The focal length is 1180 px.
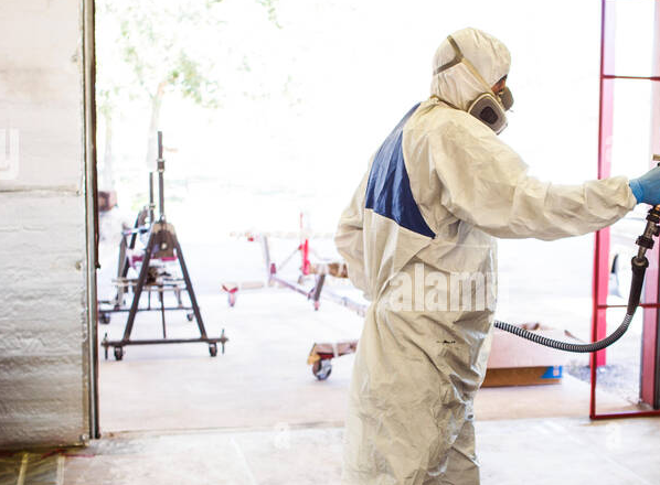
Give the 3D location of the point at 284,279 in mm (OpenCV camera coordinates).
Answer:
(-457, 381, 12089)

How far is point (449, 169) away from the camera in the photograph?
283 centimetres

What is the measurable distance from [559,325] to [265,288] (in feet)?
14.7

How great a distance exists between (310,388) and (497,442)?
1.69 m

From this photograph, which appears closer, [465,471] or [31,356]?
[465,471]

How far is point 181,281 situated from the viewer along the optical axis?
906 cm

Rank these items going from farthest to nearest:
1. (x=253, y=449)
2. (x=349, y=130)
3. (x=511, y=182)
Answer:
(x=349, y=130) → (x=253, y=449) → (x=511, y=182)

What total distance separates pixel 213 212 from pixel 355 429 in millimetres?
14682

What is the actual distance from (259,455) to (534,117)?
34.7 feet

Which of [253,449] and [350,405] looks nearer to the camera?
[350,405]

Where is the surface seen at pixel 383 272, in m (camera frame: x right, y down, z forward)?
(0.14, 0.08, 3.04)

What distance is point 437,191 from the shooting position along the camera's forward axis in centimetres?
291

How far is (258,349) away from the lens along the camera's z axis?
8308mm

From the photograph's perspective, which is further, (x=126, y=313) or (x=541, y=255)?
(x=541, y=255)

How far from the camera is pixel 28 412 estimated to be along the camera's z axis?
5550 millimetres

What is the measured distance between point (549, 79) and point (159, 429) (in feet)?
32.1

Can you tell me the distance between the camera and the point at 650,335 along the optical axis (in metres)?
6.31

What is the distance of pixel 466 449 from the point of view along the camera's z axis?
315 cm

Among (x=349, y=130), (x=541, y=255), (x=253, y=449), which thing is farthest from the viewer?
(x=349, y=130)

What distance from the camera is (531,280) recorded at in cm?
1183

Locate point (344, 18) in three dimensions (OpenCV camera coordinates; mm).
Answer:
(210, -2842, 15362)

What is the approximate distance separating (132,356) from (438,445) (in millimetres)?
5473

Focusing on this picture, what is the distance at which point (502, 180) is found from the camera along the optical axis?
2778 mm
